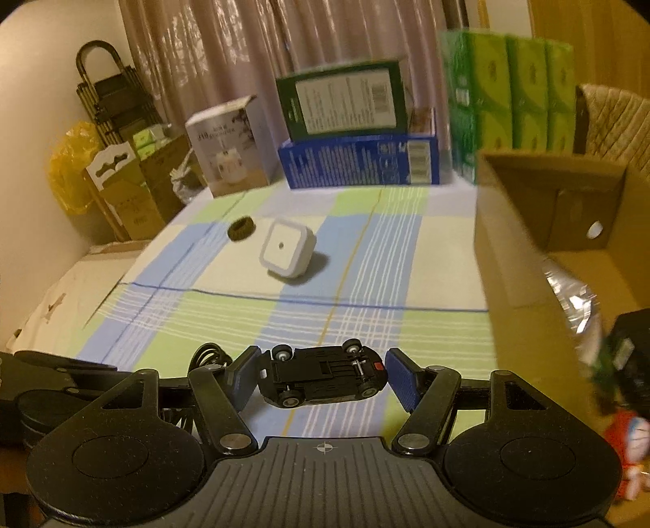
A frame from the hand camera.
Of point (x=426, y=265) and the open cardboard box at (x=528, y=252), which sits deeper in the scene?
Of point (x=426, y=265) and the open cardboard box at (x=528, y=252), the more remote from the camera is point (x=426, y=265).
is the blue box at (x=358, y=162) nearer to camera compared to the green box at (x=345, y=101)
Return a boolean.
False
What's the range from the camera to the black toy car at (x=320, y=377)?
The black toy car at (x=320, y=377) has a depth from the camera of 12.3 cm.
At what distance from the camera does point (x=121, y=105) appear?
The depth of point (x=121, y=105) is 126.5 cm.
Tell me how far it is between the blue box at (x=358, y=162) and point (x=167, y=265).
The blue box at (x=358, y=162) and point (x=167, y=265) are 35.3 cm apart.
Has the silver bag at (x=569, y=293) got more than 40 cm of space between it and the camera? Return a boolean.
False
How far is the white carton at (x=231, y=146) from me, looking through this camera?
From where the picture was taken, the white carton at (x=231, y=146) is about 51.6 cm away.
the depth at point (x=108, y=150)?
The photo places point (x=108, y=150) at a depth of 109.9 cm.
